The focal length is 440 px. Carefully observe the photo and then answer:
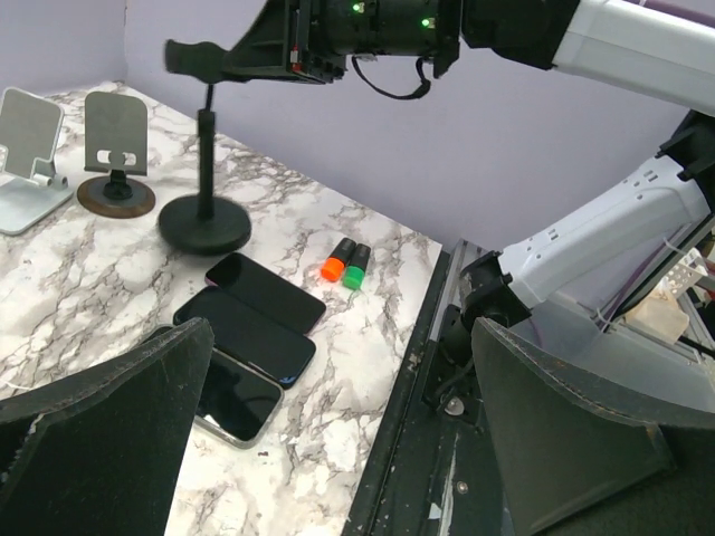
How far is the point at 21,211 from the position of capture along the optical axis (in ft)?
1.658

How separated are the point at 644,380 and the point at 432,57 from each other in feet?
2.119

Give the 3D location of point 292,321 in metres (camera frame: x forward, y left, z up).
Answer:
(0.528, 0.083, -0.057)

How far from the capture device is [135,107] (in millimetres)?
542

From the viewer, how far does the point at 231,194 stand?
2.282ft

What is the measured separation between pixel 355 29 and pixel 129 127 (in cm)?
34.4

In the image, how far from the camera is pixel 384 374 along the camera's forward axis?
52.9 cm

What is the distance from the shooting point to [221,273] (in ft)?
1.790

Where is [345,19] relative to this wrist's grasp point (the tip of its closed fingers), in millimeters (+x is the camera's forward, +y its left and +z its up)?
(199, 6, 222)

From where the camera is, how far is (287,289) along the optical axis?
564 millimetres

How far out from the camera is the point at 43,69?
0.713 metres

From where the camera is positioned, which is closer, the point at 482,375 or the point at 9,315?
the point at 482,375

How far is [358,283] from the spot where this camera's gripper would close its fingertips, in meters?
0.473

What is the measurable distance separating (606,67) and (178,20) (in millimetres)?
751

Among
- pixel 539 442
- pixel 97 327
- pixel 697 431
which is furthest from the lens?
pixel 97 327

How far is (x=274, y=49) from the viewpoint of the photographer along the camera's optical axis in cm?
38.2

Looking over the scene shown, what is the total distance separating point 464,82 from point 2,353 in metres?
0.684

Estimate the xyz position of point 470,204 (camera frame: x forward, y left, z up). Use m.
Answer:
(0.790, -0.198, 0.124)

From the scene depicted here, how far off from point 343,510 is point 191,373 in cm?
31.9

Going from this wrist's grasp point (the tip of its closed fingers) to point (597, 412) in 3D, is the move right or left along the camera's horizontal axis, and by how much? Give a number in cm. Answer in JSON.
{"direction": "right", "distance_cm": 4.6}

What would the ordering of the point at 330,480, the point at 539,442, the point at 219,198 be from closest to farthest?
the point at 539,442 < the point at 330,480 < the point at 219,198

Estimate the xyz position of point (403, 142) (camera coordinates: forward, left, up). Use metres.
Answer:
(0.771, -0.075, 0.231)

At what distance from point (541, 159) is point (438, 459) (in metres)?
0.506

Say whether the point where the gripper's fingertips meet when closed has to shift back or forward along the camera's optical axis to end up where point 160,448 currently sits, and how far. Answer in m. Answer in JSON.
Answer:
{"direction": "back", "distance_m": 0.039}

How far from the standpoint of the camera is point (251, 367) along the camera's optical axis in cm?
45.8

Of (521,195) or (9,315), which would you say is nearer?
(9,315)

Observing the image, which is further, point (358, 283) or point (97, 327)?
point (358, 283)
